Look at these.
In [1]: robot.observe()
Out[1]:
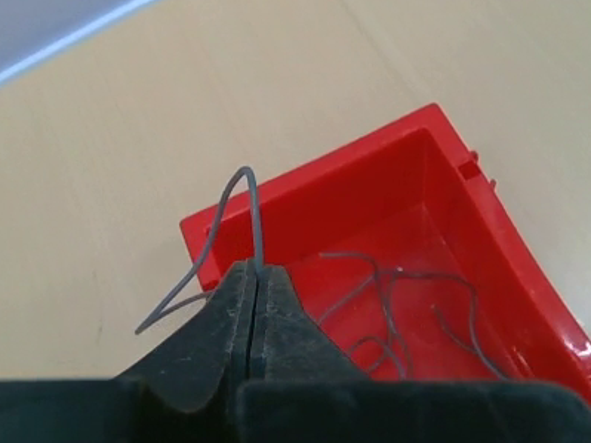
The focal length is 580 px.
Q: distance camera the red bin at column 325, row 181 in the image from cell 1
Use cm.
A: 24.0 centimeters
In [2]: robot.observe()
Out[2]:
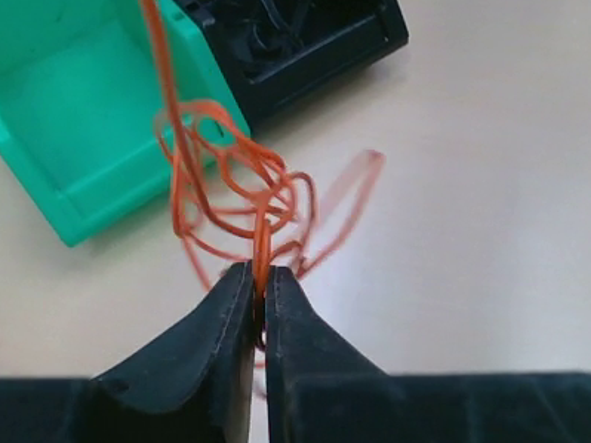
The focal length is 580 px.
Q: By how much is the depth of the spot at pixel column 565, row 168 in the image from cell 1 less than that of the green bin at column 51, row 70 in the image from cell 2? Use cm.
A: 10.1 centimeters
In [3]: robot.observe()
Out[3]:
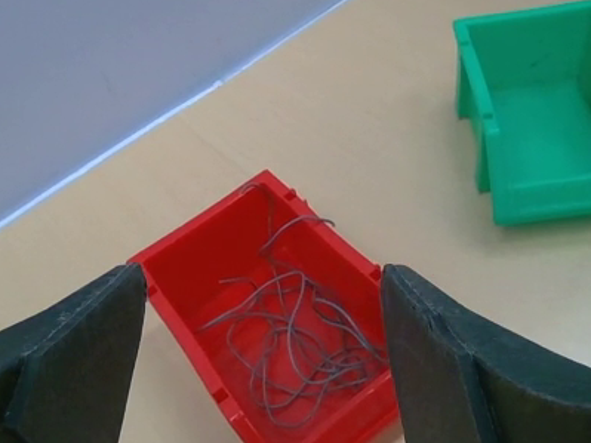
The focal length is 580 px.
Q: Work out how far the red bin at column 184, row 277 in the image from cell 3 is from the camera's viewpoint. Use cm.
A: 41.0 centimeters
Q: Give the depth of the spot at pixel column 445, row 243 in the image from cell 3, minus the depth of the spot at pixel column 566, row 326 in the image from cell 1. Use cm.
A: 24.4 centimeters
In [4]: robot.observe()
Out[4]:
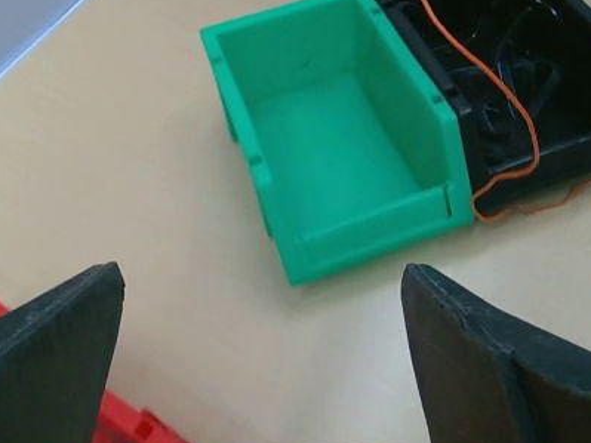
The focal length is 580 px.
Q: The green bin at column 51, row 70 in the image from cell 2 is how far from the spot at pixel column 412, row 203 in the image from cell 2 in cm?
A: 26.7 centimeters
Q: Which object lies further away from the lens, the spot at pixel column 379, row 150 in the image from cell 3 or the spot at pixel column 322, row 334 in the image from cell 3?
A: the spot at pixel column 379, row 150 in the image from cell 3
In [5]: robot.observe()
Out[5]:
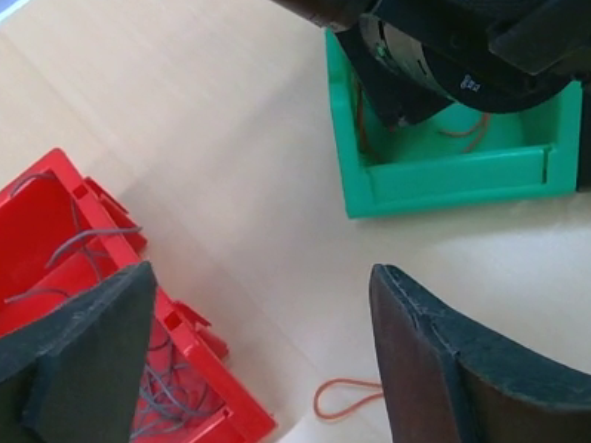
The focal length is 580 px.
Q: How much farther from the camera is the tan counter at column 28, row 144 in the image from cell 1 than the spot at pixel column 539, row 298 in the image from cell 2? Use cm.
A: 6.4 centimeters
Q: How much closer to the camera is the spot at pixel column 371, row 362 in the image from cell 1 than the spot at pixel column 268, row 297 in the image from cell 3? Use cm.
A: 15.5 centimeters
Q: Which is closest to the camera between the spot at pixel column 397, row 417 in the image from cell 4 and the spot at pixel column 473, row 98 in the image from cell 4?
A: the spot at pixel column 397, row 417 in the image from cell 4
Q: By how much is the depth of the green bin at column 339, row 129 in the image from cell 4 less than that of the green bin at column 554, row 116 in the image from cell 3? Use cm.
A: 6.9 centimeters
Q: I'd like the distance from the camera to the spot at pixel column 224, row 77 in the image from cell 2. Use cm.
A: 32.1 centimeters
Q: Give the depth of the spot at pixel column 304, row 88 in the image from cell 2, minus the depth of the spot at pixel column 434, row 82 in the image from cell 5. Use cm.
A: 15.8 centimeters
